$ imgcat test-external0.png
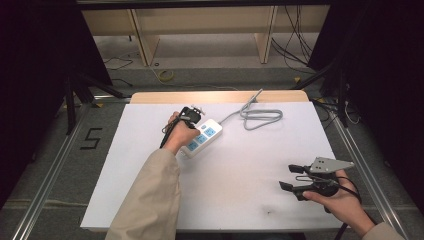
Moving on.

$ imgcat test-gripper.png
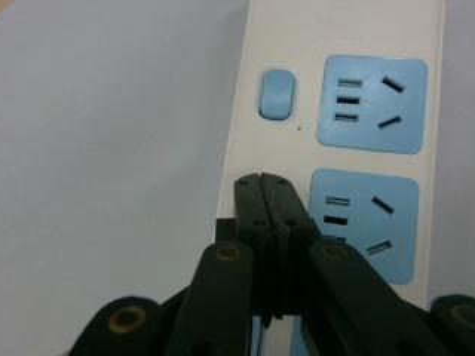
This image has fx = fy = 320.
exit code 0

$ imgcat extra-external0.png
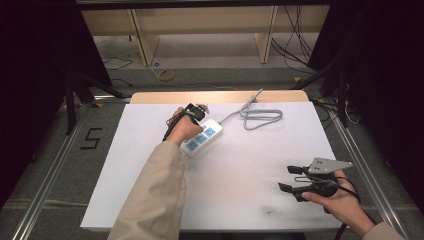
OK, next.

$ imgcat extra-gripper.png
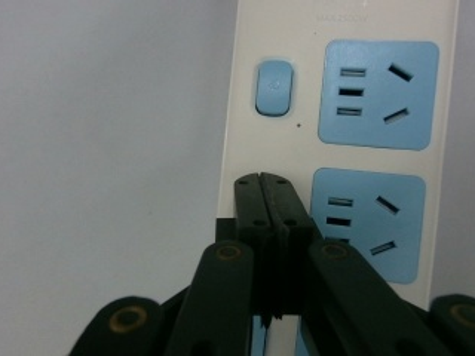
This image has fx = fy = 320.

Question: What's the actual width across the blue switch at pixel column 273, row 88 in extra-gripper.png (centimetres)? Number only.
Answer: 1.1

